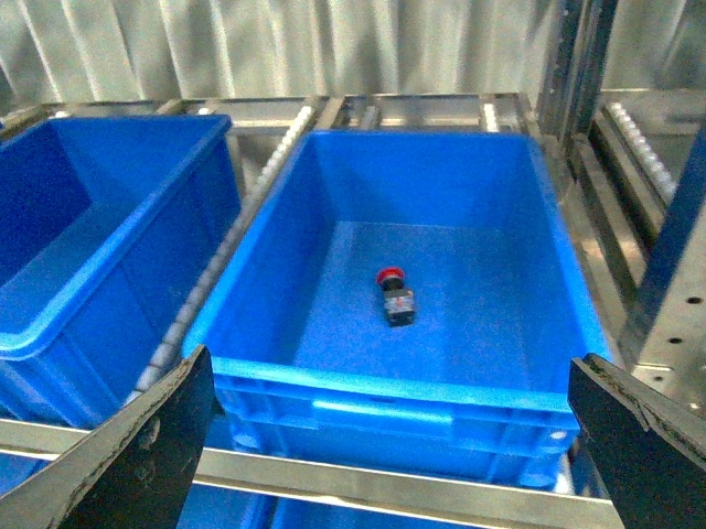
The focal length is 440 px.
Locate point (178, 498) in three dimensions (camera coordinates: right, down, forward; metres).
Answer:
(-0.034, 0.045, 0.085)

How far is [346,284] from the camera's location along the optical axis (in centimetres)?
64.8

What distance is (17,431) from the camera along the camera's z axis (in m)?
0.437

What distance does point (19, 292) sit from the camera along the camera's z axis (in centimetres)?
69.5

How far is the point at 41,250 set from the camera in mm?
775

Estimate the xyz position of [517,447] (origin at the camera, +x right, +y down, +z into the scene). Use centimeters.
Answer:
(13.6, 14.8, 36.1)

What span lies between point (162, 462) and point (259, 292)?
420 millimetres

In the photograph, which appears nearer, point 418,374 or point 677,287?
point 677,287

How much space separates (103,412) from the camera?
1.556 feet

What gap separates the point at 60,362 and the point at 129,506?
420 mm

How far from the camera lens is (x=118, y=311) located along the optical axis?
48.2 centimetres

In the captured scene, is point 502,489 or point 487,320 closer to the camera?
point 502,489

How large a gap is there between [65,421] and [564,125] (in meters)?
0.982

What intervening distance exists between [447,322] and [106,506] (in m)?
0.537

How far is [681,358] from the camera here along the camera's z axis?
1.378 feet

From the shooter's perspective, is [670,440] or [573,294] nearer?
[670,440]

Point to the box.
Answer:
[386,386]

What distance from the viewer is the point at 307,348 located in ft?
1.833
